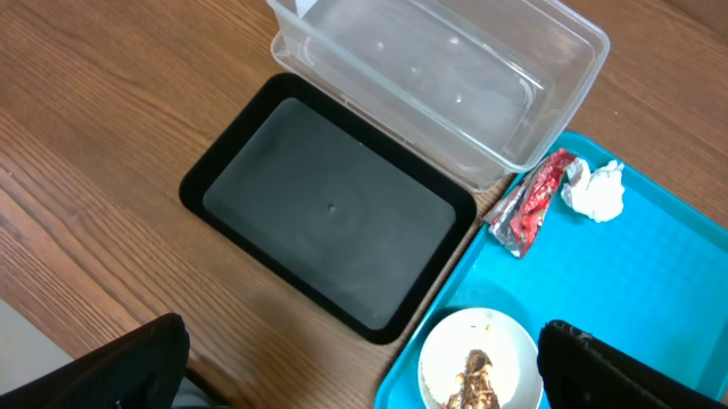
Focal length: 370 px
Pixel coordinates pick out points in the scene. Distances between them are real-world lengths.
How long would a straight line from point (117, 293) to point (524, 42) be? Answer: It comes to 53 centimeters.
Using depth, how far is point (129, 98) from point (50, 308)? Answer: Roughly 24 centimeters in a straight line.
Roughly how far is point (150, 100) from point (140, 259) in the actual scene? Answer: They're about 18 centimeters apart.
